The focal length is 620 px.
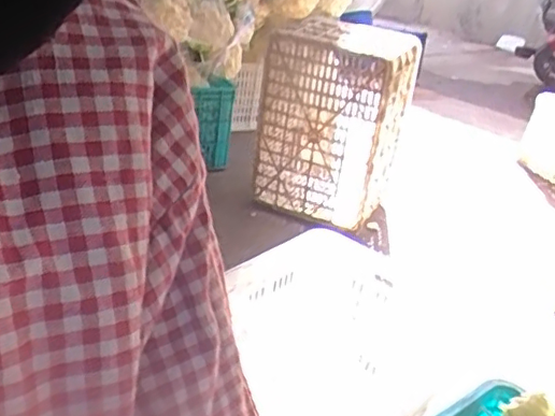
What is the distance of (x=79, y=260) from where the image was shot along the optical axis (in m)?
0.16

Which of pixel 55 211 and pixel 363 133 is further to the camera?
pixel 363 133

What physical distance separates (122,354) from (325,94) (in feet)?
4.62

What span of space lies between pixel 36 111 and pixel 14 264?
41mm

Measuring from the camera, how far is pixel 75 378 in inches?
6.46

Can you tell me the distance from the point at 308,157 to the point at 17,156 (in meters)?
1.45

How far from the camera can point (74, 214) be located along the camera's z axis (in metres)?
0.16

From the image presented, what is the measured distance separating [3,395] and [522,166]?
2.60m

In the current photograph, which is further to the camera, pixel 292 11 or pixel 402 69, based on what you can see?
pixel 292 11

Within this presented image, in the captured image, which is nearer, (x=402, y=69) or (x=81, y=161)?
(x=81, y=161)

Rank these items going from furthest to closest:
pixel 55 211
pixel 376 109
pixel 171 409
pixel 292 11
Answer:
pixel 292 11, pixel 376 109, pixel 171 409, pixel 55 211

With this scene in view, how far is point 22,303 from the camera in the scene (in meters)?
0.15

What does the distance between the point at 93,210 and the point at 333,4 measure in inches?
76.57

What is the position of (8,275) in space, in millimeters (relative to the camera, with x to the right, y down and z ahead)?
(-64, 16, 146)

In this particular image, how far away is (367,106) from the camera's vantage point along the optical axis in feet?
4.91

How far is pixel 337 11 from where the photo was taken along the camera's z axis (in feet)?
6.50

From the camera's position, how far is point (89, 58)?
0.17 meters

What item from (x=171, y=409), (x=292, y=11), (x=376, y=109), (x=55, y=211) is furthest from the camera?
(x=292, y=11)

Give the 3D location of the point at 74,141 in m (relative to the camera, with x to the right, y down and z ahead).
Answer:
(-0.054, -0.018, 0.164)

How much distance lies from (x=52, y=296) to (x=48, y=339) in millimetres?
11

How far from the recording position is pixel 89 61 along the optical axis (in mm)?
173

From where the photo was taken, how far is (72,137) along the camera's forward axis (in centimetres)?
16.4

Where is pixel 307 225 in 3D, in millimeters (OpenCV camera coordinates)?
(87, 51, 1814)
